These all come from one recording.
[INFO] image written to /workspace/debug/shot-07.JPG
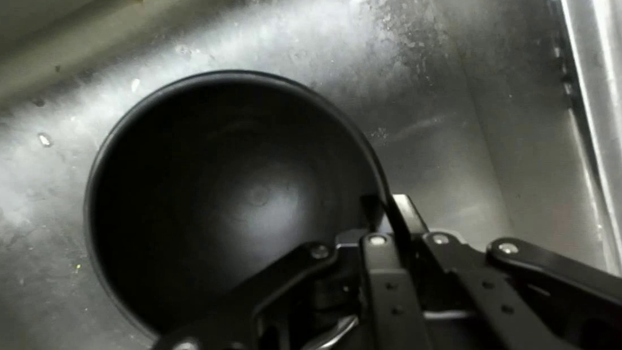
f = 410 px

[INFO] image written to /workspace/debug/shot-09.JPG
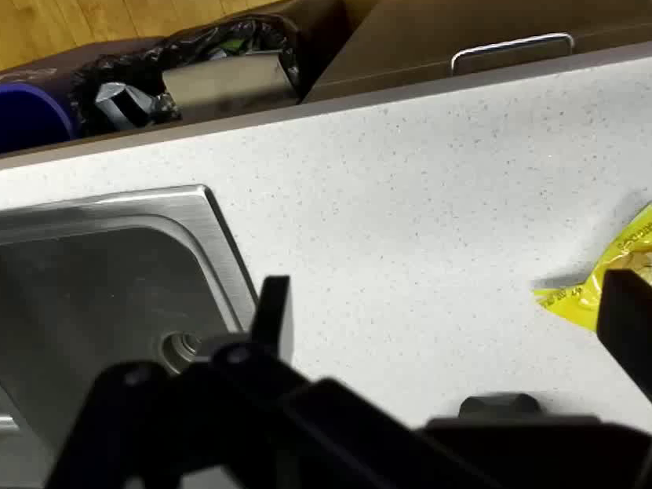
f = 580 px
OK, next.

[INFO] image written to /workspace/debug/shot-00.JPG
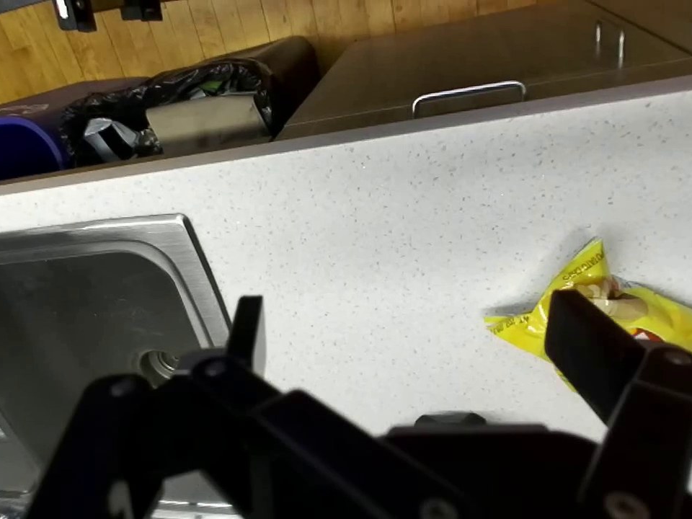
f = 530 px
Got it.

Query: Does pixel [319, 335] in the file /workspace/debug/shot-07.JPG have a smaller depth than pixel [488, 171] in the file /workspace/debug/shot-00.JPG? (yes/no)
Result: yes
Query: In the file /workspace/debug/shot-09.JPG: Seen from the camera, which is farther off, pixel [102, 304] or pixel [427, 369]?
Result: pixel [102, 304]
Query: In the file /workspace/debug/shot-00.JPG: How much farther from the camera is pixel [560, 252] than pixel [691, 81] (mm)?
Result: 71 millimetres
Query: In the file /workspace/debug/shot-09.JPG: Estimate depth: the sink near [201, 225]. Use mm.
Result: 541 millimetres
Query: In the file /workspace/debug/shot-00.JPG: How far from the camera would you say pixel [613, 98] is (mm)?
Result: 396 millimetres
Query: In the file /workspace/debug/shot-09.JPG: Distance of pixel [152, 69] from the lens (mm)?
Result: 1026 millimetres
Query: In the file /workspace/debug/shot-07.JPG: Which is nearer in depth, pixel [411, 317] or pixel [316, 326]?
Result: pixel [411, 317]
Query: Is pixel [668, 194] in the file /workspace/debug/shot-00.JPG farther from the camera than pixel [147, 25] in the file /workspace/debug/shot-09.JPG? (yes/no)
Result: no
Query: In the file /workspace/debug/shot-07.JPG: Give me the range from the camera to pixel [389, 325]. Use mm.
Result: 85 millimetres
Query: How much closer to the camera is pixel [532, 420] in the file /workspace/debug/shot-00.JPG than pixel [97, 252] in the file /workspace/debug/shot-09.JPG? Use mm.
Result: 107 millimetres
